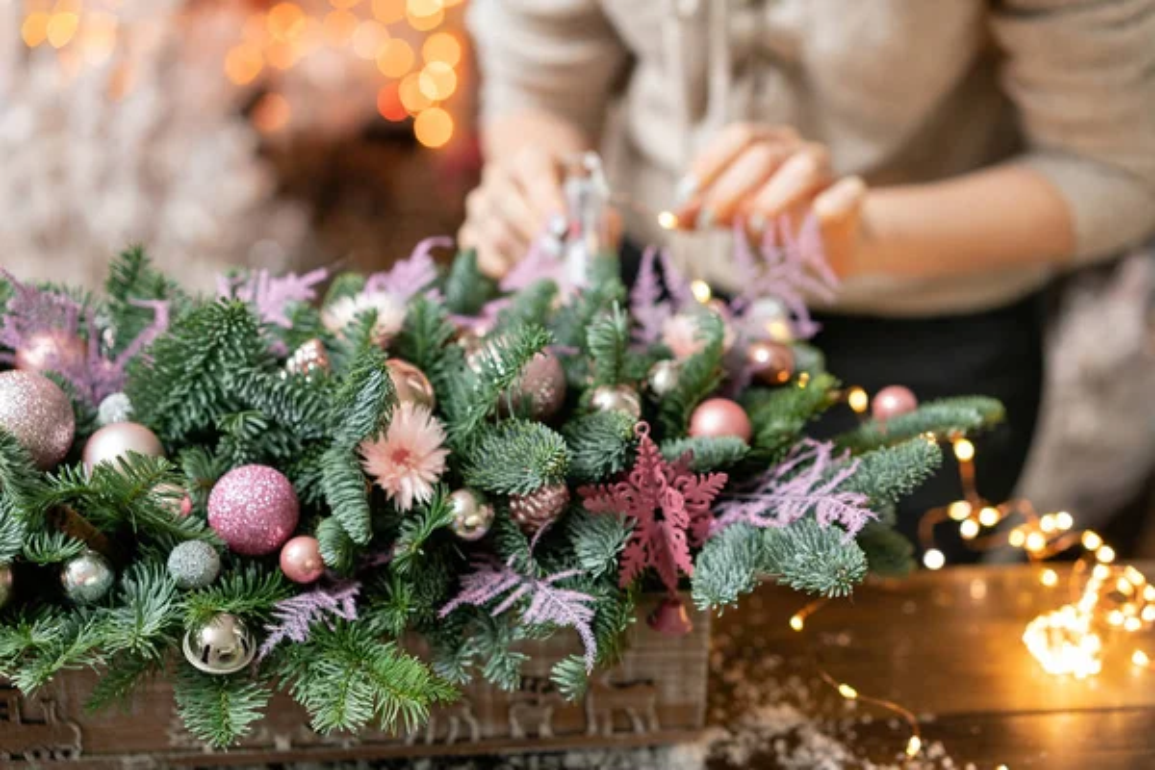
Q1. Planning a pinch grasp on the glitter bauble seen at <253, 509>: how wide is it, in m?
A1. roughly 0.058 m

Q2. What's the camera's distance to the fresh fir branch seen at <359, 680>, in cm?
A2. roughly 95.2 cm

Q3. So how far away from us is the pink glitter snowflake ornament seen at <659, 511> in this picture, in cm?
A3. roughly 104.7 cm

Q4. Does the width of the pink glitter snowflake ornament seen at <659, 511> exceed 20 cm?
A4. no

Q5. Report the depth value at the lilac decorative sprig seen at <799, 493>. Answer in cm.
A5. roughly 104.3 cm

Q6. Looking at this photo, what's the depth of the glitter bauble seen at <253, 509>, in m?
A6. roughly 0.983 m

